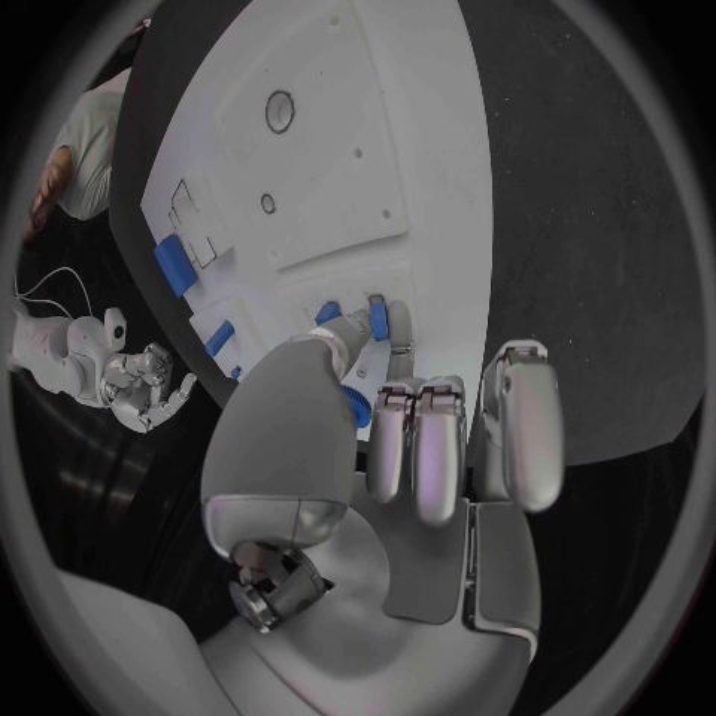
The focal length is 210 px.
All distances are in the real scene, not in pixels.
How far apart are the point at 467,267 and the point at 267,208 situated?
135 mm

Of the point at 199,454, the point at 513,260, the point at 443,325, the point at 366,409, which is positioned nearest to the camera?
the point at 513,260

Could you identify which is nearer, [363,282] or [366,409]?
[363,282]

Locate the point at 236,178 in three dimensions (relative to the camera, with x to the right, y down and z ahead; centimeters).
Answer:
(-9.0, -10.5, 10.9)

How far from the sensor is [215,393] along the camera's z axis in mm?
462

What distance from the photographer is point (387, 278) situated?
0.124 m

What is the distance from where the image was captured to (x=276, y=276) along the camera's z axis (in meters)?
0.161

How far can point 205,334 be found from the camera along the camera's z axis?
0.832 feet

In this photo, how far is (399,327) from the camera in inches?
5.11

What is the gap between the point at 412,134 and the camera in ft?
0.253

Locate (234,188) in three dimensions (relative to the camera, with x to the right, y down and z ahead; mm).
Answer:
(-100, -108, 121)

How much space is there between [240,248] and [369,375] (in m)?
0.153

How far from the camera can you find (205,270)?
18.9cm

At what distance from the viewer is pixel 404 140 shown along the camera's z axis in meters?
0.080

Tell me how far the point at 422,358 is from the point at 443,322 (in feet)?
0.105

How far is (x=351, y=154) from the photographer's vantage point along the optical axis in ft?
0.286

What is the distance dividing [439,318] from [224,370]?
330mm

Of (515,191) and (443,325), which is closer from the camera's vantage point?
(515,191)

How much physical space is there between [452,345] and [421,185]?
0.090 meters

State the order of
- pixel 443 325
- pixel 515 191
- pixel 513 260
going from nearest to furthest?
pixel 515 191 < pixel 513 260 < pixel 443 325

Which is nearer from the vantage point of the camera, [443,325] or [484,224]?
[484,224]

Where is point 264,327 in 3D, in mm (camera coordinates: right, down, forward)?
(-104, -27, 206)

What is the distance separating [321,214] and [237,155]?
0.075 metres
